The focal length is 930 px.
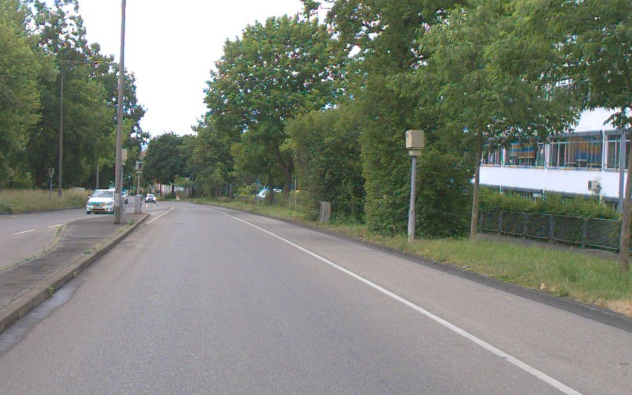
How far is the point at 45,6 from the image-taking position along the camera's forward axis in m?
76.4

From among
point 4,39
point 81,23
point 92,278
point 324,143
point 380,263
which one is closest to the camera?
point 92,278

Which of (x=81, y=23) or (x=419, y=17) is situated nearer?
(x=419, y=17)

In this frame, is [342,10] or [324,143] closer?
[342,10]

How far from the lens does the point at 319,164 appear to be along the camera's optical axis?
4024 cm

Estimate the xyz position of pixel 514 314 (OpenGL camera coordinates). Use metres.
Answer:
(2.51, -1.42, -12.12)

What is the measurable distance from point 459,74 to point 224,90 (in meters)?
43.0

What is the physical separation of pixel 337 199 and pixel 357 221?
5.35m

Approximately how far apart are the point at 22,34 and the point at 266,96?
17212mm

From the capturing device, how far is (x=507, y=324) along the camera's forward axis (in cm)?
1115

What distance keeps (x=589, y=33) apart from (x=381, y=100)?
48.9 ft

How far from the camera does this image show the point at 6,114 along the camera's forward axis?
193 ft

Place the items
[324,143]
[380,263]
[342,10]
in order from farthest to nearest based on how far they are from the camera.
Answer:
[324,143] > [342,10] > [380,263]

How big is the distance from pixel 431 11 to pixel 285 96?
40.8 metres

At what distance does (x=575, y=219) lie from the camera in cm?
3082

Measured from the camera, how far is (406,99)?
2890 cm

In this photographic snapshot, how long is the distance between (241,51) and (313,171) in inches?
1176

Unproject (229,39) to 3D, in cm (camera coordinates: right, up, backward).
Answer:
(-650, 1143, -6983)

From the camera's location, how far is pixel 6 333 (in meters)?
9.40

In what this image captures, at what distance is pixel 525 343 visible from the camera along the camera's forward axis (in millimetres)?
9841

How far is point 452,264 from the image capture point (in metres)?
18.5

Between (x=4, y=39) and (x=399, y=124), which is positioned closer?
(x=399, y=124)

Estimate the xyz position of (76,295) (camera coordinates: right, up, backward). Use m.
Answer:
(-3.40, -1.33, -12.96)
